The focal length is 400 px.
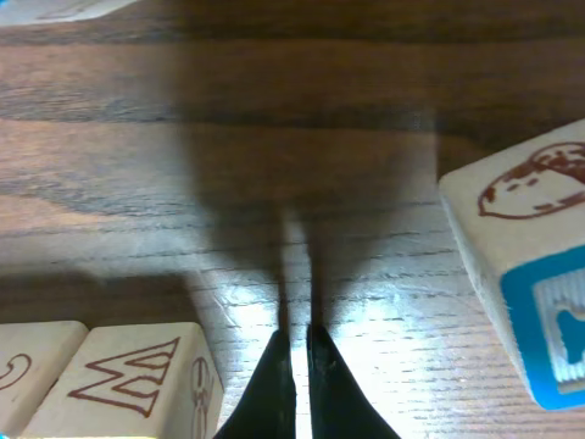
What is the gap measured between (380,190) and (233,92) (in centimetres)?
3.4

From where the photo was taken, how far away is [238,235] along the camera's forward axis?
0.278 feet

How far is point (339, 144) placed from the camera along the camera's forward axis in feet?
0.242

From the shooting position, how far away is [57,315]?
0.100 metres

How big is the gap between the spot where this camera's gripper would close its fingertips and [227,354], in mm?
17

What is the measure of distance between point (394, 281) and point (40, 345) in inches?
3.35

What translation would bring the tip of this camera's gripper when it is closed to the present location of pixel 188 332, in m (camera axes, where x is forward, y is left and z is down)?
(0.000, 0.024, -0.007)

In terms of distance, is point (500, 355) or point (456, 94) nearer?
point (456, 94)

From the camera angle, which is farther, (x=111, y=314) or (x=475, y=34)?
(x=111, y=314)

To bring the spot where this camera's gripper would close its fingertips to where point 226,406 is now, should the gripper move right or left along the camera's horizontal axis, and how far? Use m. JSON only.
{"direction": "left", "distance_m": 0.018}

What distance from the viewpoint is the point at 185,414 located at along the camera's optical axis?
0.085m

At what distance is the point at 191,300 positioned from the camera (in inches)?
3.72

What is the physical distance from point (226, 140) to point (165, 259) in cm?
3.2

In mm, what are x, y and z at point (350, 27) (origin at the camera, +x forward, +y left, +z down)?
(64, -9, -31)

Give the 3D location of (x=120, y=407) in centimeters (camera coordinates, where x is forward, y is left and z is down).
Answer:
(7.7, 3.4, 3.7)

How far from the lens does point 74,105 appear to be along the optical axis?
0.073 metres

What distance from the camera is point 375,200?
3.11 inches

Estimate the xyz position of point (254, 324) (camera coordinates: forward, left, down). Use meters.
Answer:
(0.097, 0.009, 0.026)

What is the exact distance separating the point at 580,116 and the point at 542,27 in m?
0.017

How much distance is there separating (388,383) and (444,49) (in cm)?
8.1

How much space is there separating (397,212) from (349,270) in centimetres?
1.7

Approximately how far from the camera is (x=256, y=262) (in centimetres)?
8.8

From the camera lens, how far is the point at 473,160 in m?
0.074

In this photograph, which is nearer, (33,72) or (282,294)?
(33,72)
